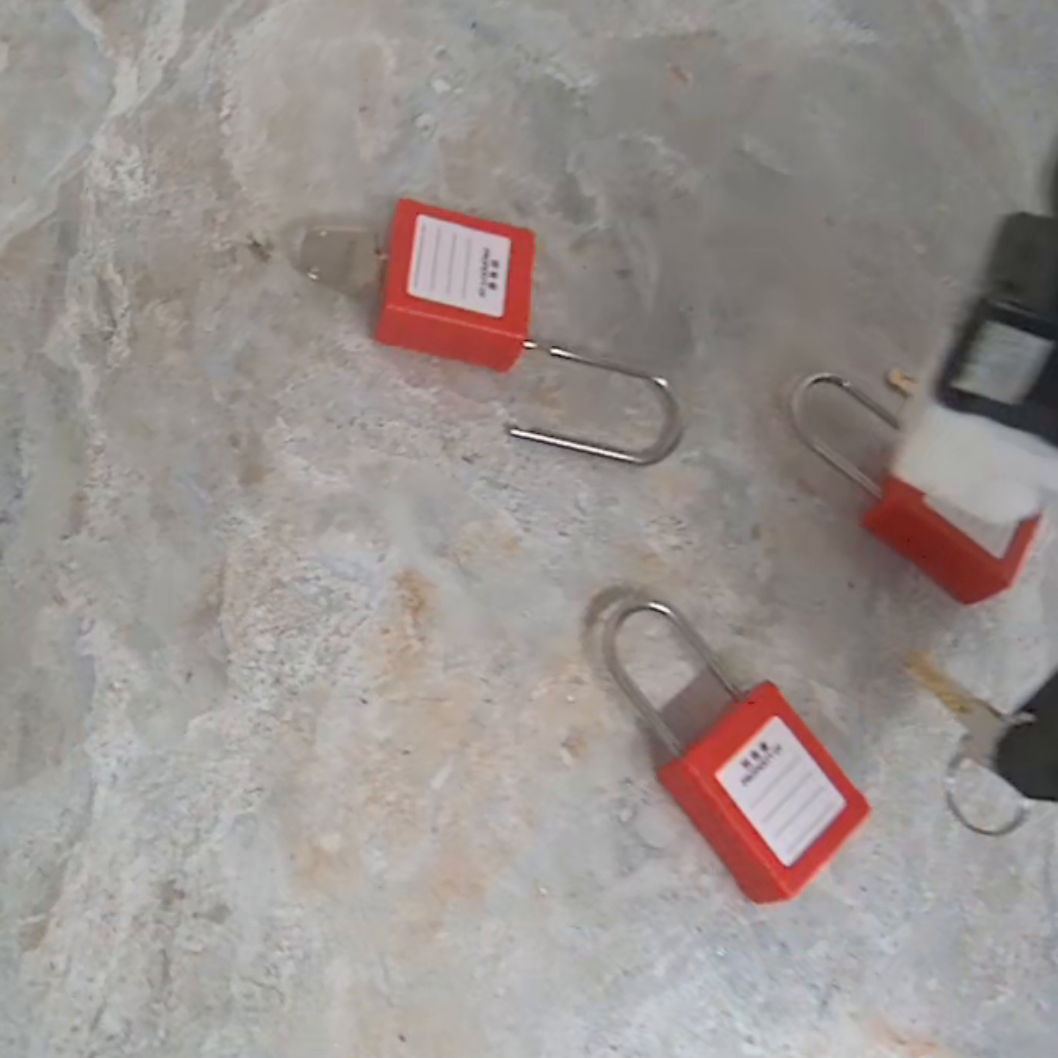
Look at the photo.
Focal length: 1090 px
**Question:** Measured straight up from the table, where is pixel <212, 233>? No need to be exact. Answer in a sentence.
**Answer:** Its height is 0 centimetres.

